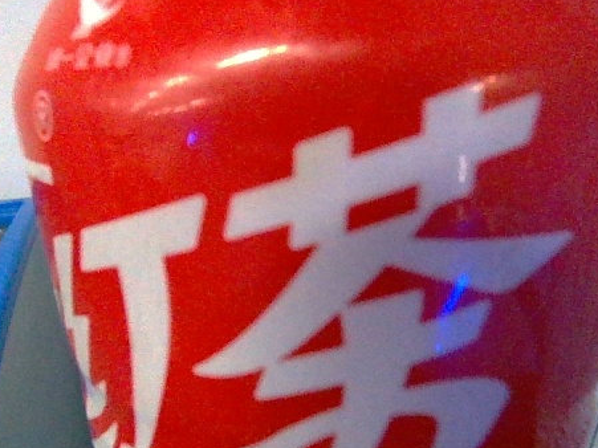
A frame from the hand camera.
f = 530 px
Input: Quick one: depth of the point at (x=423, y=180)?
[A] 80 mm [B] 129 mm [C] 49 mm [D] 30 mm
Output: [A] 80 mm
Input: How far off is the red drink bottle located at (x=349, y=241) from the point at (x=381, y=292)?
Output: 9 mm
Input: Straight-line distance, the point at (x=332, y=375) to the point at (x=386, y=143)?
[A] 35 mm [B] 9 mm [C] 18 mm
Output: [A] 35 mm
Input: What's the camera's distance to the point at (x=381, y=292)?
[A] 79 mm [B] 169 mm [C] 37 mm
Output: [A] 79 mm
Input: The red drink bottle located at (x=349, y=241) is how far from the camera?
[A] 79 mm [B] 32 mm [C] 51 mm
Output: [A] 79 mm
